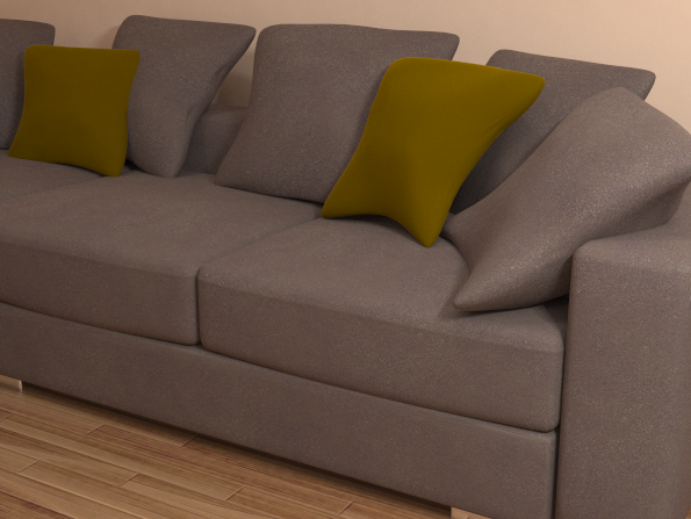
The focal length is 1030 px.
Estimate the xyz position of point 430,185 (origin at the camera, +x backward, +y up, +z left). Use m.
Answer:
(-2.83, 0.21, -0.23)

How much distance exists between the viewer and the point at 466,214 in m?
2.80

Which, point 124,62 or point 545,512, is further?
point 124,62

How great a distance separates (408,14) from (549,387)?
6.40ft

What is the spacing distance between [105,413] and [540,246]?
154 cm

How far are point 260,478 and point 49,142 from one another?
174 centimetres

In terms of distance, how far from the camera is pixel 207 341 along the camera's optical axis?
110 inches

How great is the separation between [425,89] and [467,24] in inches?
35.1

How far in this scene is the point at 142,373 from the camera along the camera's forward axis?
296 cm

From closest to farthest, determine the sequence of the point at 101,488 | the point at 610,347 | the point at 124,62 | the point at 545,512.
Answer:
the point at 610,347, the point at 545,512, the point at 101,488, the point at 124,62

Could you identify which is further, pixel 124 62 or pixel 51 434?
pixel 124 62

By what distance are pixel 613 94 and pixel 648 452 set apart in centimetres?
95

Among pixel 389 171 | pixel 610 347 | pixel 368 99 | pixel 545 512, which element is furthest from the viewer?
pixel 368 99

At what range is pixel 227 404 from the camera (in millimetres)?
2821

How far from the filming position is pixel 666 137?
2253 millimetres

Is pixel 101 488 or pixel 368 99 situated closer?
pixel 101 488

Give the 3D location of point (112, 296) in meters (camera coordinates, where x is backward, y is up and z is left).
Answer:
(-2.93, -0.11, 0.66)

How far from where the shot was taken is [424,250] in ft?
9.15

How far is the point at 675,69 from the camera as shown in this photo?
11.1 feet

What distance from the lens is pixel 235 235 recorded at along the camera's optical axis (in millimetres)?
3011

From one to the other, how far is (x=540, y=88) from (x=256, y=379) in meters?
1.09

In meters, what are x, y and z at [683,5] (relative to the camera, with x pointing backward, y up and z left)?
(-3.33, 0.83, -1.10)

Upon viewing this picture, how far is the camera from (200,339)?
2.86 meters
